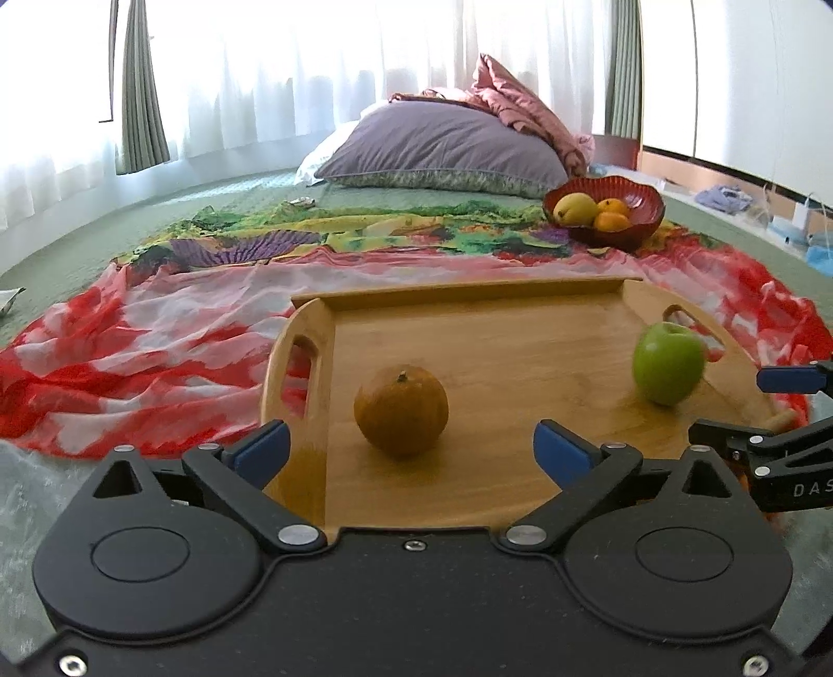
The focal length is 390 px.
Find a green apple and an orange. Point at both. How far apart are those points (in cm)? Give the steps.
Green apple: at (668, 363), depth: about 21.2 cm
Orange: at (401, 411), depth: about 19.2 cm
Gap in the image plane: about 17.2 cm
Depth gap = 21.2 - 19.2 = 2.0 cm
Distance = sqrt(gap in the image plane^2 + depth gap^2) = sqrt(17.2^2 + 2.0^2) = 17.3 cm
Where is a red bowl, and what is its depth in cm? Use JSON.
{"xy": [646, 200], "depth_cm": 55.8}
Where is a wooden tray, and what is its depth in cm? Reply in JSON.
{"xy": [495, 339], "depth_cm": 31.1}
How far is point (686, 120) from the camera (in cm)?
106.4
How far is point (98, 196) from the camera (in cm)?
107.8
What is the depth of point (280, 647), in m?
0.035
